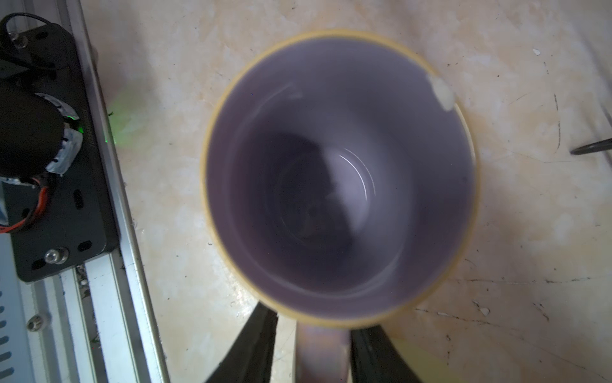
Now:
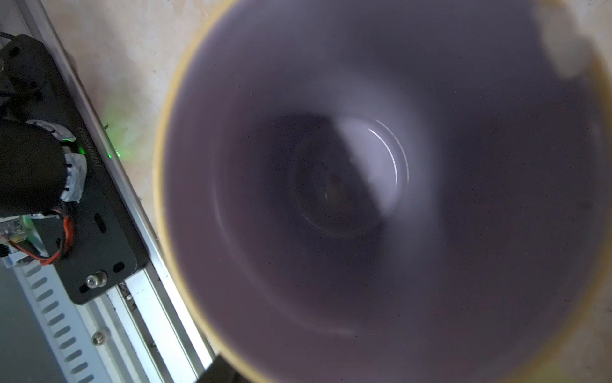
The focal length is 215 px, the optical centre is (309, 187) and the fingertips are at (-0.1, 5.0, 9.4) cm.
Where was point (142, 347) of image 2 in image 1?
[83, 340]
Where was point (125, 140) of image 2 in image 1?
[125, 129]
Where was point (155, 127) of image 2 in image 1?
[158, 123]
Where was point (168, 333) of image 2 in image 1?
[117, 327]
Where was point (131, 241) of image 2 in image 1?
[105, 222]
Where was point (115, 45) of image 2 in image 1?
[139, 50]
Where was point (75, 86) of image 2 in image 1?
[90, 75]
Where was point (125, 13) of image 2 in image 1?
[155, 29]
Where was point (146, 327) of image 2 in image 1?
[94, 318]
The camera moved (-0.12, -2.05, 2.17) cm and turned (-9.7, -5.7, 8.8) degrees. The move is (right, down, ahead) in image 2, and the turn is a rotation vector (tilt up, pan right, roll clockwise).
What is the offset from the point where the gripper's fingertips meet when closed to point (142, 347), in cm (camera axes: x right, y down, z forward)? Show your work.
Match in image 1: (83, 340)
Lens distortion: small
Corrected for the turn = (83, 340) rotated by (9.7, 5.7, -8.8) degrees = (161, 306)
Parallax in y = 306 − 347 = -41 px
Pixels from centre = 306 − 187 = 119 px
Depth = (focal length × move down − pixels from centre × move ahead) / parallax = (215 × (-2.05) − 119 × 2.17) / (-41) = (-440.75 − 258.23) / (-41) = -698.98 / (-41) = 17.0 cm
Right of the camera ≈ -13.3 cm
Down from the camera ≈ 11.9 cm
From the fingertips = (right, down, depth) − fingertips = (-13.3, 11.9, 17.0) − (-0.1, 5.0, 9.4) = (-13.2, 6.9, 7.6) cm
Between the fingers? no
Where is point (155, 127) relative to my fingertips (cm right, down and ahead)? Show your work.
Match in image 1: (158, 123)
Lens distortion: small
Corrected for the turn = (158, 123) rotated by (9.7, 5.7, -8.8) degrees = (170, 110)
Parallax in y = 110 − 127 = -17 px
Pixels from centre = 110 − 187 = -77 px
Depth = (focal length × move down − pixels from centre × move ahead) / parallax = (215 × (-2.05) − (-77) × 2.17) / (-17) = (-440.75 − (-167.09)) / (-17) = -273.66 / (-17) = 16.1 cm
Right of the camera ≈ -11.6 cm
Down from the camera ≈ -4.2 cm
From the fingertips = (right, down, depth) − fingertips = (-11.6, -4.2, 16.1) − (-0.1, 5.0, 9.4) = (-11.5, -9.2, 6.7) cm
Between the fingers? no
